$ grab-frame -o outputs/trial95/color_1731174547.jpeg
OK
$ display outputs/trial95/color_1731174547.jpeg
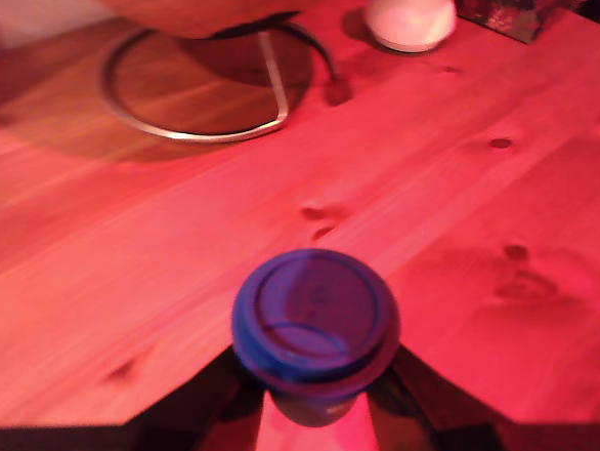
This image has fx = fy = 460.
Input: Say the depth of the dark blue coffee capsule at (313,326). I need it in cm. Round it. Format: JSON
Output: {"value_cm": 9}
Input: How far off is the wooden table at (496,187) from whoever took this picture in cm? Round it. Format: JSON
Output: {"value_cm": 32}
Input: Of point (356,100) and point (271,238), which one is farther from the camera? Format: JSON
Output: {"value": "point (356,100)"}
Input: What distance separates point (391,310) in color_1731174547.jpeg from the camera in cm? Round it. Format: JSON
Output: {"value_cm": 10}
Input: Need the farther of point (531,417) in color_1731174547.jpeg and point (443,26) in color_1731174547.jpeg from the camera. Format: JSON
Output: {"value": "point (443,26) in color_1731174547.jpeg"}
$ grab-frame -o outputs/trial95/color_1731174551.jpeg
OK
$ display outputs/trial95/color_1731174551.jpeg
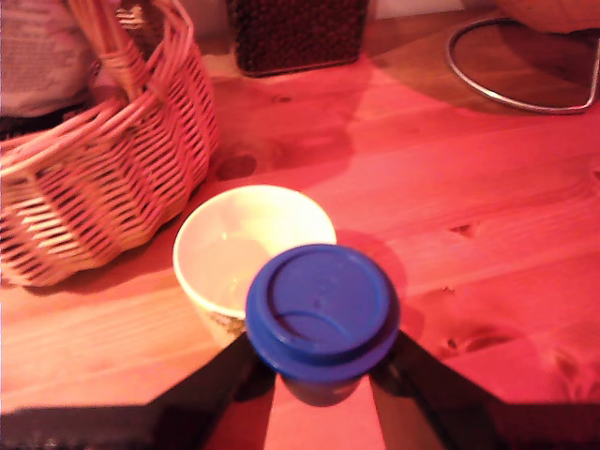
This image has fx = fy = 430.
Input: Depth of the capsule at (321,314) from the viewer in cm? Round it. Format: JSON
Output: {"value_cm": 9}
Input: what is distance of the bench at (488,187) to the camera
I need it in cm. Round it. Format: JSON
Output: {"value_cm": 35}
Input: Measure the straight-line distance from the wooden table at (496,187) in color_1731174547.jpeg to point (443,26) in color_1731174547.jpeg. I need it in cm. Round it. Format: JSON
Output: {"value_cm": 18}
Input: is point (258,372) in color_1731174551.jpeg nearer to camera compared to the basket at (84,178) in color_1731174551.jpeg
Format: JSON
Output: {"value": true}
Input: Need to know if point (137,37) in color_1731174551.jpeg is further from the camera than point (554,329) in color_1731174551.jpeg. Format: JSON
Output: {"value": true}
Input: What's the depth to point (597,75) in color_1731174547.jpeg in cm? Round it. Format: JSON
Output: {"value_cm": 42}
